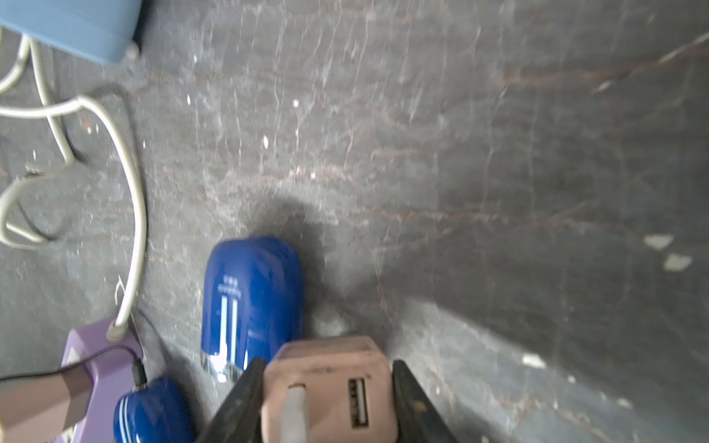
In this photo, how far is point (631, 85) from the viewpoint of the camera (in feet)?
0.30

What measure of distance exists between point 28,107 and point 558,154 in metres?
0.47

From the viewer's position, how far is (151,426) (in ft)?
0.56

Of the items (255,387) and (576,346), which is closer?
(255,387)

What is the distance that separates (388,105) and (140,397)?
0.23 m

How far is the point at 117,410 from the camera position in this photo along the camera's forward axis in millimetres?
178

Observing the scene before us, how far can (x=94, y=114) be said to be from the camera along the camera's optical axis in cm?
21.6

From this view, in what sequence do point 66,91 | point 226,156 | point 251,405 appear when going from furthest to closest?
point 66,91 > point 226,156 > point 251,405

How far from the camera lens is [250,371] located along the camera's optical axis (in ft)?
0.28

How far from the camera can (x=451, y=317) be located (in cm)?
11.9

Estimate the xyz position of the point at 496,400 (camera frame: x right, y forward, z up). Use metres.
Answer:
(0.055, 0.115, -0.066)

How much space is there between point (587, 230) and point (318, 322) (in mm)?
118

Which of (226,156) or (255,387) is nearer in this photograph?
(255,387)

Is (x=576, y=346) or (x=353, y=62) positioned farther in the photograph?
(x=353, y=62)

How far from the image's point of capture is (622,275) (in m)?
0.10

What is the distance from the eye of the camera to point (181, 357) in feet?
0.63

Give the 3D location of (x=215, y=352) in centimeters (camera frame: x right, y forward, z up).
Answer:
(-6.7, 12.8, -5.8)

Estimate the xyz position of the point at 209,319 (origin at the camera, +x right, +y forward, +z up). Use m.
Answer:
(-0.070, 0.129, -0.044)

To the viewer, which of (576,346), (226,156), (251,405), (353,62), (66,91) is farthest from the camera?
(66,91)

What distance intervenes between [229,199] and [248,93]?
5.8 cm

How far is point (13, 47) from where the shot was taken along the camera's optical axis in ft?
0.88

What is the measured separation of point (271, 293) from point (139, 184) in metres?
0.16

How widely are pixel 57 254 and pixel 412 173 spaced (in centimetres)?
36.8
